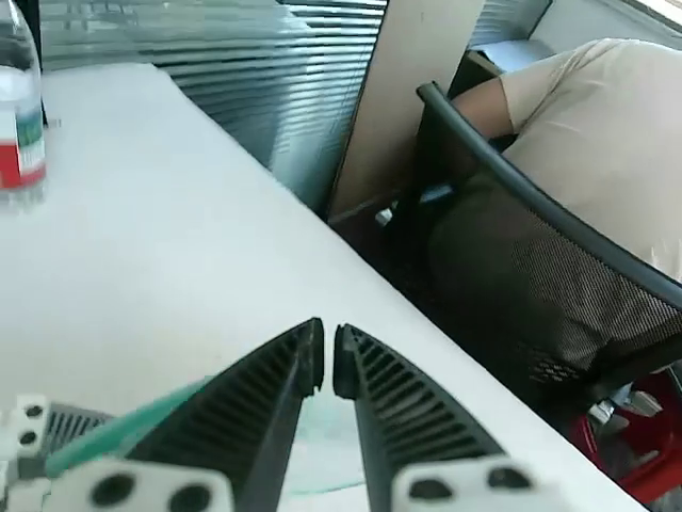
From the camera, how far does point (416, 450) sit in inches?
3.42

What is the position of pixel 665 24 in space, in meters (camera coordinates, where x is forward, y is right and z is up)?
(1.700, 1.171, 0.796)

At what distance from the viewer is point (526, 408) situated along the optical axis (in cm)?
54.3

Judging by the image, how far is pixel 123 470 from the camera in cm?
7.6

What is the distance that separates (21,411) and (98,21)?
2.205 feet

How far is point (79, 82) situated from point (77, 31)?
7.6 centimetres

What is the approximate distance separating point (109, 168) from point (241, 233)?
179 mm

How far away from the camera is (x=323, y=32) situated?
1036 millimetres

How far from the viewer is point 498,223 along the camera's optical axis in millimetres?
772

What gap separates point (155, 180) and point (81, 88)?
0.209 meters

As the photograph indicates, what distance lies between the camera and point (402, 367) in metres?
0.114

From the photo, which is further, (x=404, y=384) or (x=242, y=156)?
(x=242, y=156)

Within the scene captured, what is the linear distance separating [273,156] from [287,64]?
22.7 centimetres

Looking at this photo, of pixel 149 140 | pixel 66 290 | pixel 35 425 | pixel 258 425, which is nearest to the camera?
pixel 258 425

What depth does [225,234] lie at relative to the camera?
579 mm

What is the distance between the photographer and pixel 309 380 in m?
0.124

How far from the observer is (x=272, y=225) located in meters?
0.616

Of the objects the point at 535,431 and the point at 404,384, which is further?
the point at 535,431

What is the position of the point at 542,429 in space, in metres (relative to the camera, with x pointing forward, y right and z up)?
(0.528, 0.226, -0.196)

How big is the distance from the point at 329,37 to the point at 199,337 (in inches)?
31.90

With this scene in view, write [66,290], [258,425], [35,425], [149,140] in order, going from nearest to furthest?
[258,425]
[35,425]
[66,290]
[149,140]

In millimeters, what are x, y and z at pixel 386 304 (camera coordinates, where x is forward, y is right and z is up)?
(583, 62, -67)
